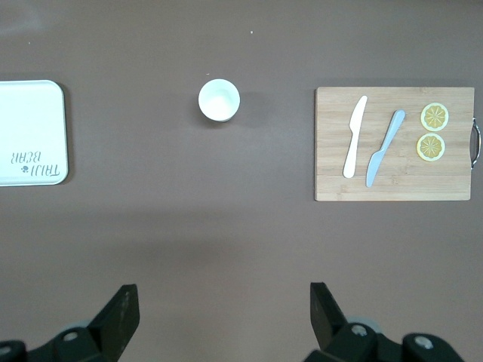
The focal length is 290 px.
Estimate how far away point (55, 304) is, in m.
0.643
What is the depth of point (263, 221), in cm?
63.3
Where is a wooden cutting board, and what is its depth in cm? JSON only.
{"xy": [406, 177], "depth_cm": 61.5}
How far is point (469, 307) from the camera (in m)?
0.641
